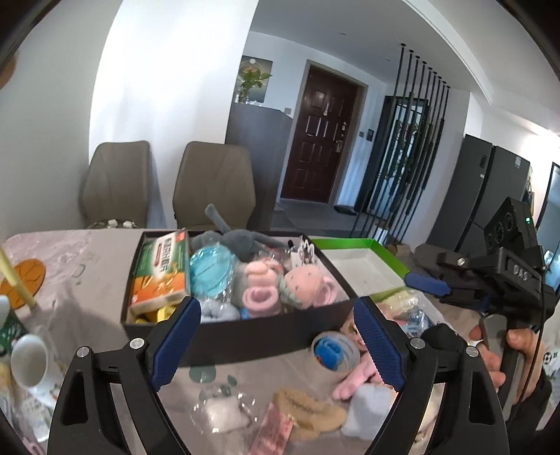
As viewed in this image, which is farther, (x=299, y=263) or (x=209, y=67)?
(x=209, y=67)

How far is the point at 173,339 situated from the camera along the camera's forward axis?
0.076 m

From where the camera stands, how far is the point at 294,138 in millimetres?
2813

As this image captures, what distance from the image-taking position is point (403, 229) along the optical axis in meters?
2.518

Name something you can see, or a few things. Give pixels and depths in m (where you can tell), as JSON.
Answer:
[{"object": "orange coaster", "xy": [26, 277]}, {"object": "pink plush", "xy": [308, 287], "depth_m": 0.256}, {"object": "black box", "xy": [245, 338], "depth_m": 0.250}, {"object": "white mug", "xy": [28, 362]}, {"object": "grey plush", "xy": [242, 240], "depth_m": 0.348}, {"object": "grey table", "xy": [70, 280]}]

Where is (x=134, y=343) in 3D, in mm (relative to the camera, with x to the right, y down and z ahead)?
(-57, 42, 65)

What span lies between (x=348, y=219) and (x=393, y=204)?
90.0cm

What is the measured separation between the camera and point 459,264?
119 millimetres

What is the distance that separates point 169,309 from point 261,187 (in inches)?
48.36

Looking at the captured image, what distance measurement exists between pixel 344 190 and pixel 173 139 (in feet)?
9.378

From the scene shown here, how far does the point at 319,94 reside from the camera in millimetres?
2520

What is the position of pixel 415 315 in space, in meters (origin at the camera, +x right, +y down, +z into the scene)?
(0.291, 0.161, 0.372)

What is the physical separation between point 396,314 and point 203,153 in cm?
115.2

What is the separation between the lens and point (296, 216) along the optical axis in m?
2.773

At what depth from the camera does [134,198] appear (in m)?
0.969

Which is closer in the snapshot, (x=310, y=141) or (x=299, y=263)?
(x=299, y=263)

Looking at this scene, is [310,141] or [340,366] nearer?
[340,366]

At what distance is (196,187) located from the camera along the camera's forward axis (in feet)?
3.608
